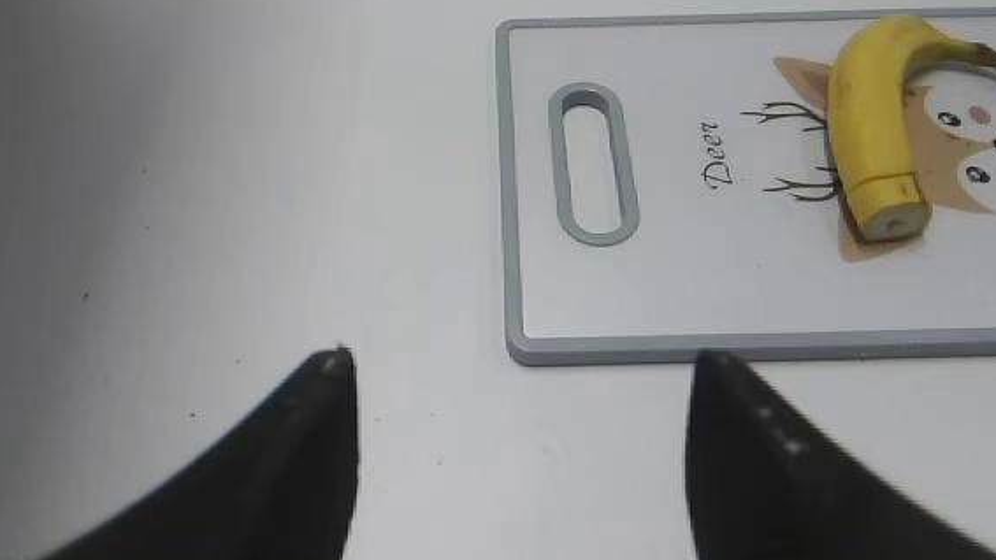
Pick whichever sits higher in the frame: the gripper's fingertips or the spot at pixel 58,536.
The gripper's fingertips
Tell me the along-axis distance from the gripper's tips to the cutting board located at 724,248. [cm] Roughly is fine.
28 centimetres
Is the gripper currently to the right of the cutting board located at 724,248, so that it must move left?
Nope
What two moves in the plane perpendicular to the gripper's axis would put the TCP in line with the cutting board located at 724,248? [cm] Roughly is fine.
10 centimetres right, then 10 centimetres down
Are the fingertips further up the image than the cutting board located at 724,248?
Nope
